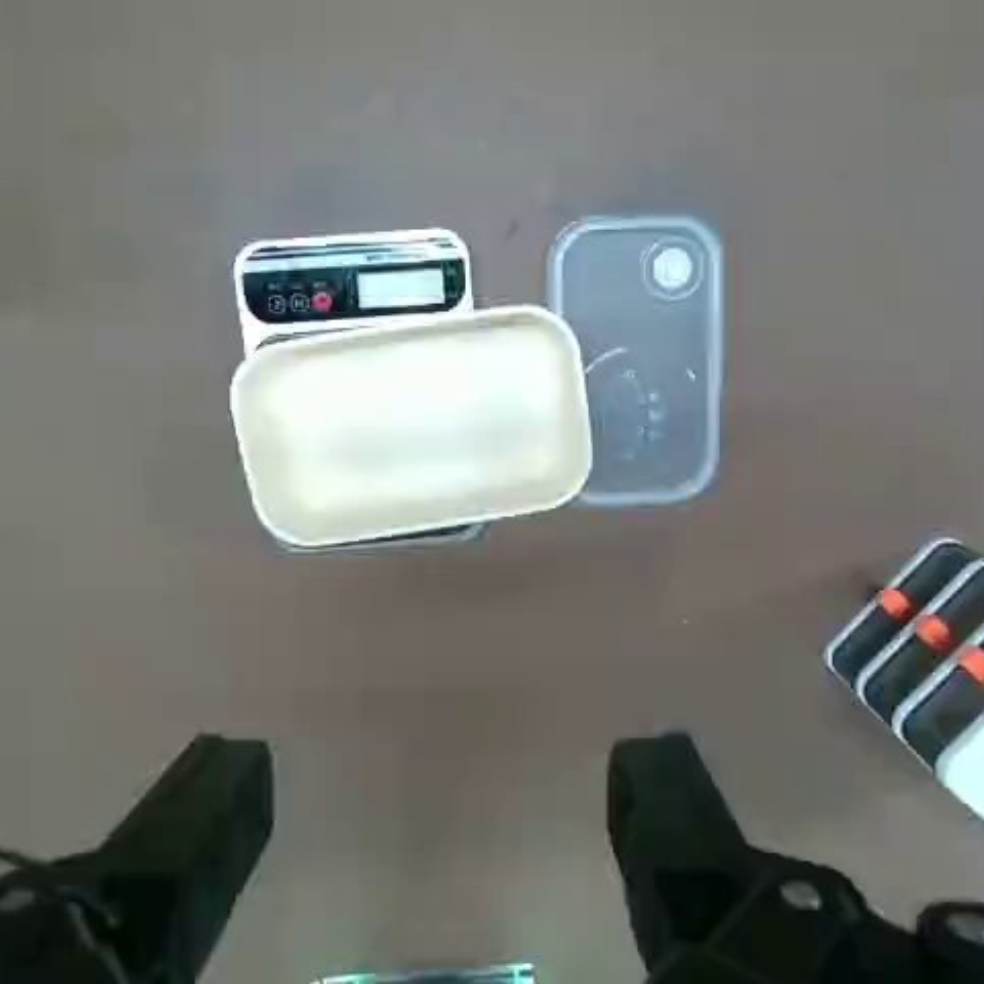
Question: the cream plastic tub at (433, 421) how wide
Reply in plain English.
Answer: The cream plastic tub at (433, 421) has a width of 12.4 centimetres.

